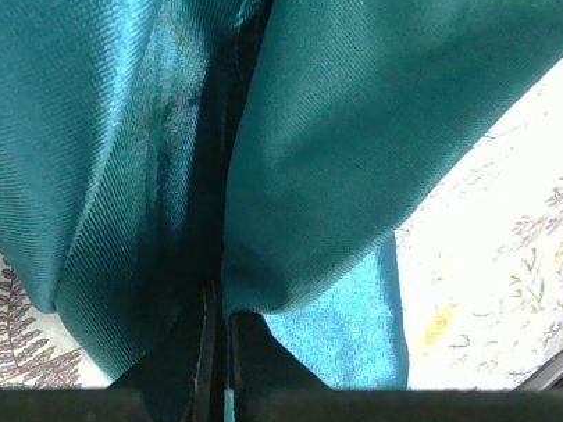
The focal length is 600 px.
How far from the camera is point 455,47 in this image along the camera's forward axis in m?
0.114

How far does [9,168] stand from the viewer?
85 millimetres

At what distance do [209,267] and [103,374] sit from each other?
33 mm

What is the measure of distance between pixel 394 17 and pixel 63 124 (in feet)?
0.210

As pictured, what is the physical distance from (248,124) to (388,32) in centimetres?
3.1

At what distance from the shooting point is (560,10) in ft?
0.371

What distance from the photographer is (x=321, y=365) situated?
17.7 cm

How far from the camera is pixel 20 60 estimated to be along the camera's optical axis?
80 millimetres

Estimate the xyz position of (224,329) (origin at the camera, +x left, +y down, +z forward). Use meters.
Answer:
(0.011, 0.023, 0.114)

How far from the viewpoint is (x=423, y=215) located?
0.714 feet

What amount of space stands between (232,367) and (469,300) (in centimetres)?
21.1

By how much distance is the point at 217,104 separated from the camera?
0.396 ft

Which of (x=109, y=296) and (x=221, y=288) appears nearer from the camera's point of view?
(x=109, y=296)

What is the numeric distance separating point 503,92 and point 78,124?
3.08 inches

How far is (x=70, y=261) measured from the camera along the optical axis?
101 mm

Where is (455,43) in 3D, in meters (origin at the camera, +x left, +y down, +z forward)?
(-0.032, -0.031, 0.114)

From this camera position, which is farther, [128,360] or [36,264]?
[128,360]

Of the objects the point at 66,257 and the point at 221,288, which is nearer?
the point at 66,257

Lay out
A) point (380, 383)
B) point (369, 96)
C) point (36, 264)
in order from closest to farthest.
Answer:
1. point (36, 264)
2. point (369, 96)
3. point (380, 383)

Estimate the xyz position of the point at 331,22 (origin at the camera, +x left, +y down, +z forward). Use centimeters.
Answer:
(-0.9, -3.5, 11.3)

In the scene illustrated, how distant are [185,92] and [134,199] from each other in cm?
2.3

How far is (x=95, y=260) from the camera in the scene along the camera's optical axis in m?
0.106

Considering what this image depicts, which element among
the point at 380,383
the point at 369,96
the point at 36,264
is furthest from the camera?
the point at 380,383
